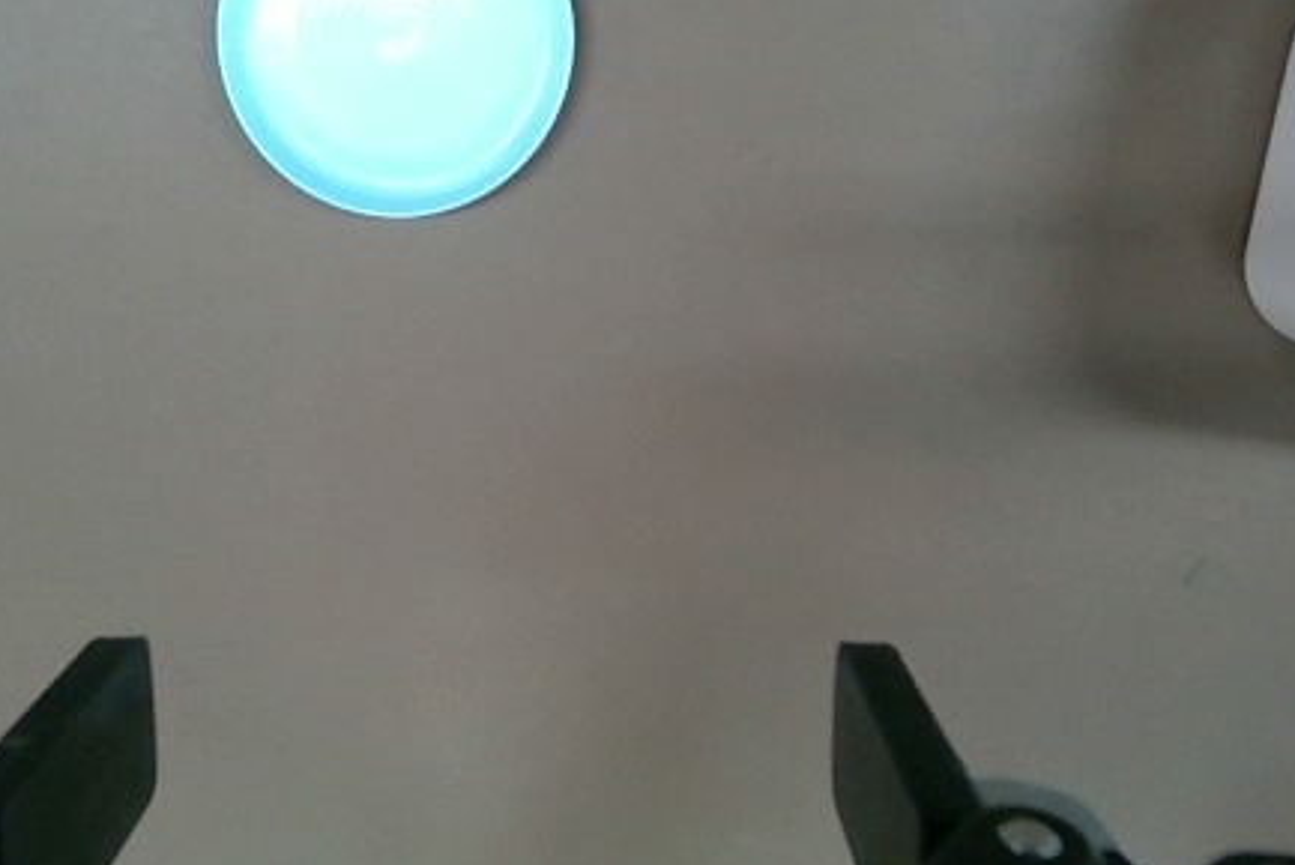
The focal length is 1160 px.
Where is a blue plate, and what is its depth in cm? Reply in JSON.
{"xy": [396, 34], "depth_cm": 60.8}
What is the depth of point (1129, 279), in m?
0.624
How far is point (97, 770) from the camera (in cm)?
13.6
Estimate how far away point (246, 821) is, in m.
0.695
